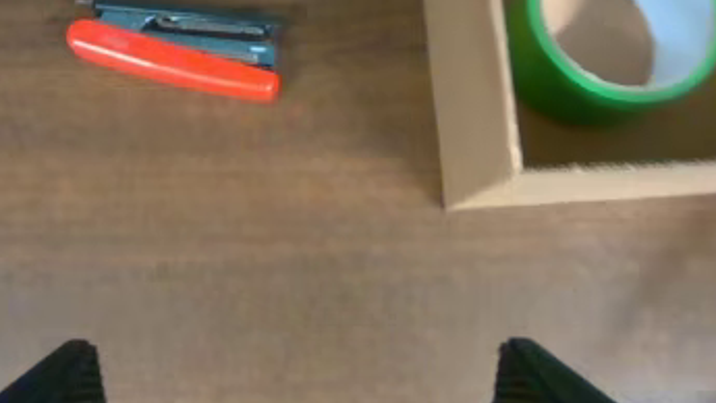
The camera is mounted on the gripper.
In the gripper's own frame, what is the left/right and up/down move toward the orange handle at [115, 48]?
0.091 m left; 0.032 m down
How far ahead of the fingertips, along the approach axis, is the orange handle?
approx. 0.232 m
